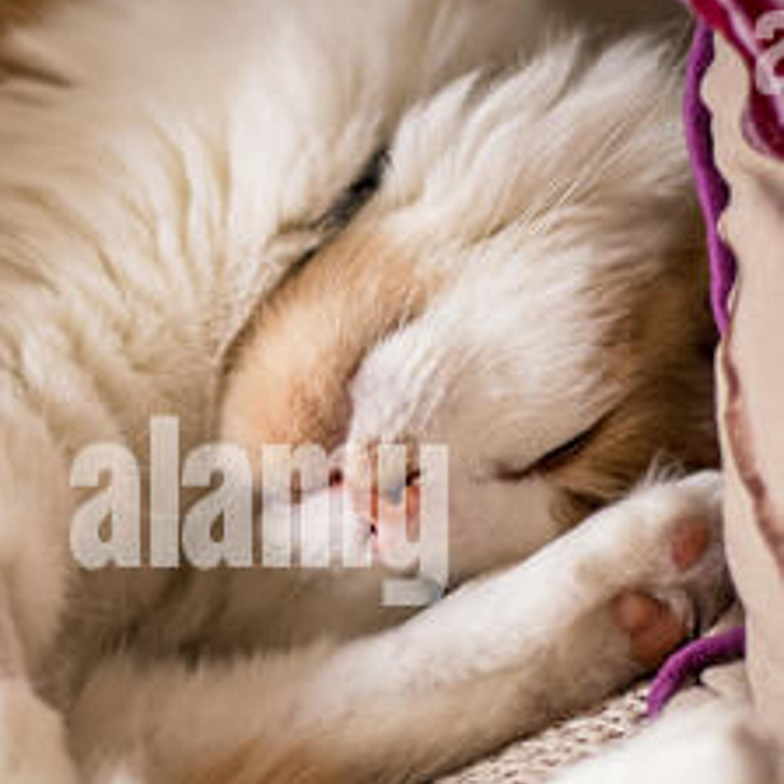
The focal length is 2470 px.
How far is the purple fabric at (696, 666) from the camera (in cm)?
52.3
